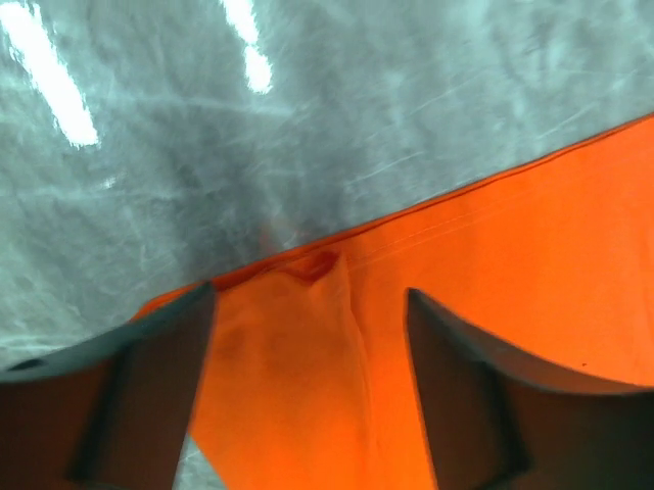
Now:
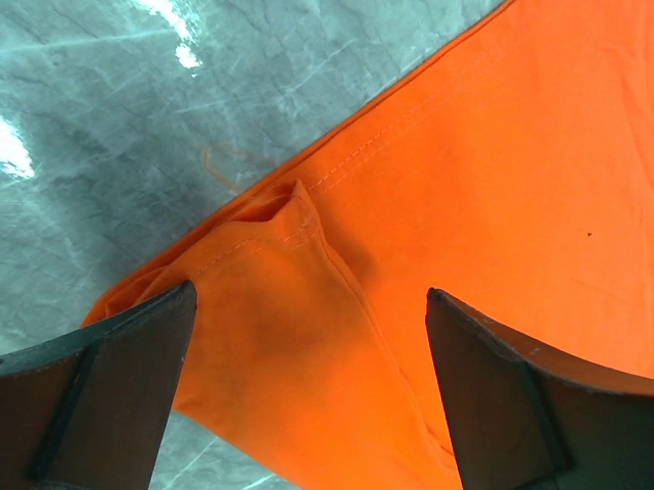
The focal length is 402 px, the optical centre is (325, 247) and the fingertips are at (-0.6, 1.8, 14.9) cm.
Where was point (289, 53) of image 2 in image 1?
[368, 150]
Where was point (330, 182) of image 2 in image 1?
[368, 259]
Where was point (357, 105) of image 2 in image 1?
[409, 203]
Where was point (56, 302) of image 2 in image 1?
[114, 294]
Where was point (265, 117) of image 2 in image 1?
[332, 194]
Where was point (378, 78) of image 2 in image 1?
[433, 186]
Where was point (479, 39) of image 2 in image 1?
[525, 177]
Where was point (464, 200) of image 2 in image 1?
[477, 303]
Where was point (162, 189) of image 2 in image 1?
[231, 228]
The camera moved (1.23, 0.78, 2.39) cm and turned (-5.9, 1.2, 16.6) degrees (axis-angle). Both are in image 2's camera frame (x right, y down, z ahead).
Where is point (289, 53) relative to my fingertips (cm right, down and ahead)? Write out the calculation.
Same point in image 1: (368, 150)
Lens distortion: small
With the camera's turn undone = (368, 150) rotated by (5.9, -1.2, -16.6) degrees = (324, 98)
Shift in y = 98 - 53 = 45 px
Pixels from centre = 98 - 247 = -149 px
Depth = (focal length * move down - pixels from centre * move ahead) / shift = (402 * 0.78 - (-149) * 2.39) / 45 = (313.56 - (-356.11)) / 45 = 669.67 / 45 = 14.9 cm
Right of the camera = (x - centre x) * depth / focal length = (289 - 325) * 14.9 / 402 = -1.3 cm
Down from the camera = (y - centre y) * depth / focal length = (53 - 247) * 14.9 / 402 = -7.2 cm
From the fingertips = (right, down, depth) - fingertips = (-1.3, -7.2, 14.9) - (-0.6, 1.8, 14.9) = (-0.7, -9.0, 0.0) cm
Is that point where the fingertips would close? no
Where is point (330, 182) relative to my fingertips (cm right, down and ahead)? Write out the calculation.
Same point in image 1: (368, 259)
Lens distortion: small
With the camera's turn undone = (368, 259) rotated by (5.9, -1.2, -16.6) degrees = (355, 207)
Shift in x = 355 - 330 = 25 px
Pixels from centre = 355 - 325 = 30 px
Depth = (focal length * move right - pixels from centre * move ahead) / shift = (402 * 1.23 - 30 * 2.39) / 25 = (494.46 - 71.7) / 25 = 422.76 / 25 = 16.9 cm
Right of the camera = (x - centre x) * depth / focal length = (330 - 325) * 16.9 / 402 = 0.2 cm
Down from the camera = (y - centre y) * depth / focal length = (182 - 247) * 16.9 / 402 = -2.7 cm
From the fingertips = (right, down, depth) - fingertips = (0.2, -2.7, 16.9) - (-0.6, 1.8, 14.9) = (0.8, -4.5, 2.0) cm
Is that point where the fingertips would close? no
